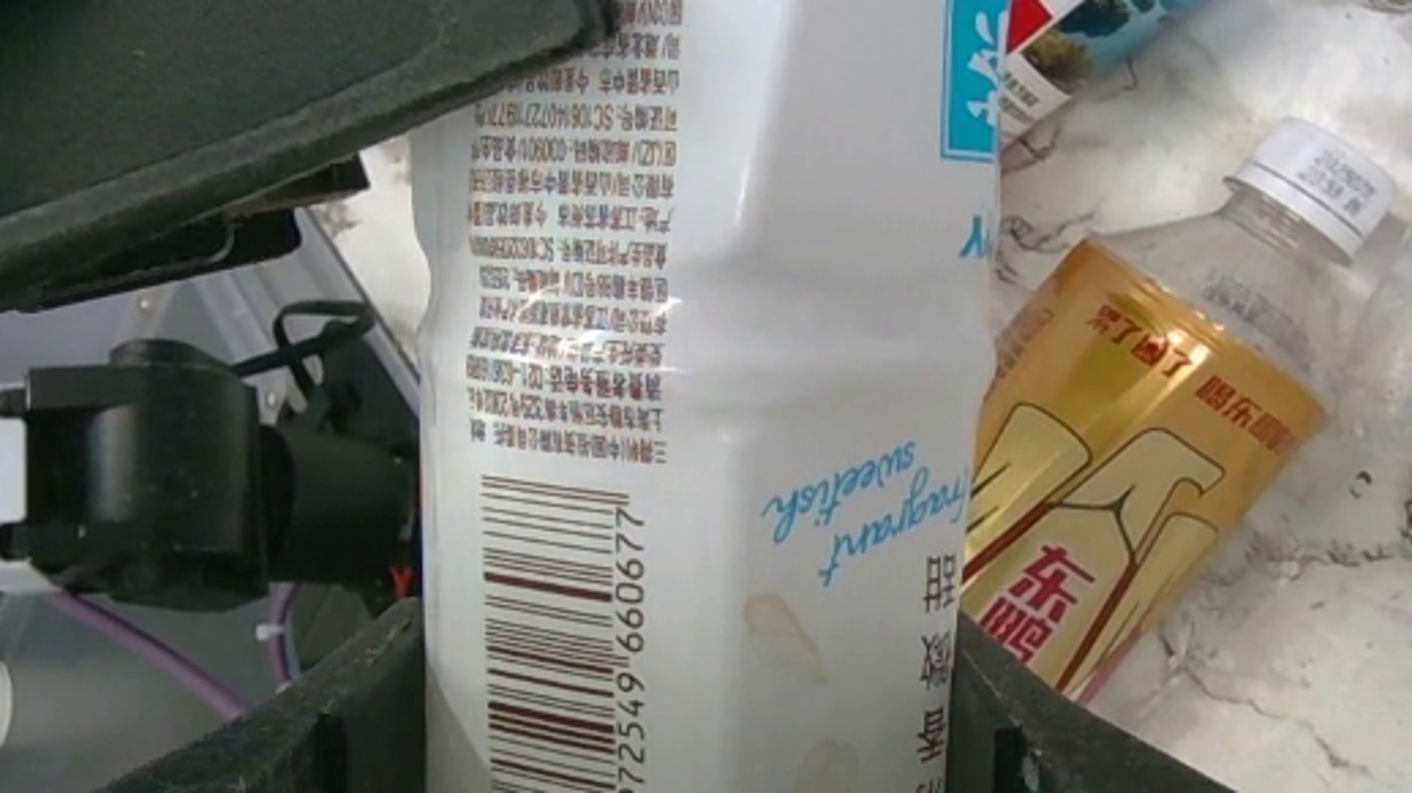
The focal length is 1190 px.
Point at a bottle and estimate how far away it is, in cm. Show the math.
Location: (1168, 358)
Endpoints: (1044, 286), (1274, 474)
Apparent span = √((1274 − 1044)² + (474 − 286)²) = 297 px
Physical span ≈ 6.2 cm
Distance = focal length × physical span ÷ apparent span = 1190 × 6.2 ÷ 297 = 24.8 cm
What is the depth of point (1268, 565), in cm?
28.1
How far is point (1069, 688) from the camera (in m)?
0.263
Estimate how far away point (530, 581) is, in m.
0.107
